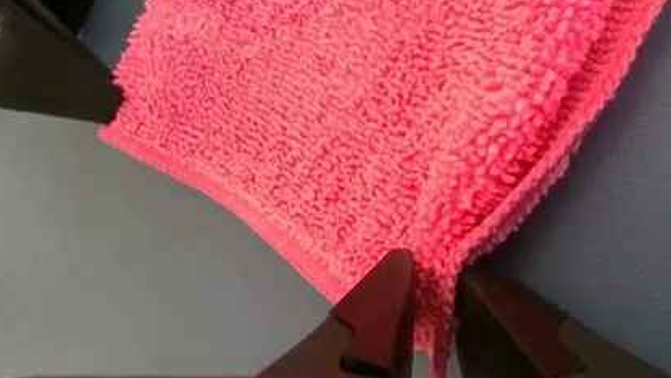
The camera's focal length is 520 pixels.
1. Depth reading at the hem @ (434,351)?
105mm
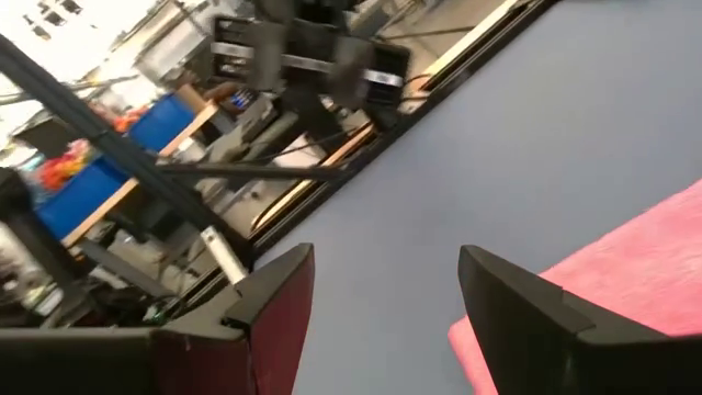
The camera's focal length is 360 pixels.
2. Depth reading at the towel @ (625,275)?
256mm
